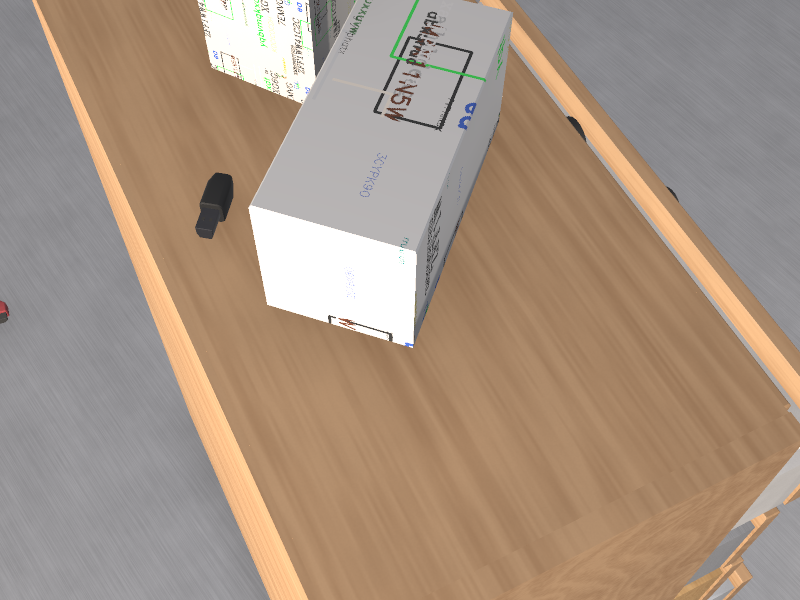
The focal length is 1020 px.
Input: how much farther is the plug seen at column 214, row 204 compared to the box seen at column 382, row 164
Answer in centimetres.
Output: Roughly 6.3 cm
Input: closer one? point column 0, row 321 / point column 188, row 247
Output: Point column 188, row 247
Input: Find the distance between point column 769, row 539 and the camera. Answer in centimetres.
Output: Roughly 103.0 cm
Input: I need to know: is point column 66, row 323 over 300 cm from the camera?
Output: Nope
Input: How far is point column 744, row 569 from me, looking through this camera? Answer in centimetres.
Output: Roughly 89.4 cm
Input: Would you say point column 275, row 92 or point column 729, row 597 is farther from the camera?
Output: Point column 729, row 597
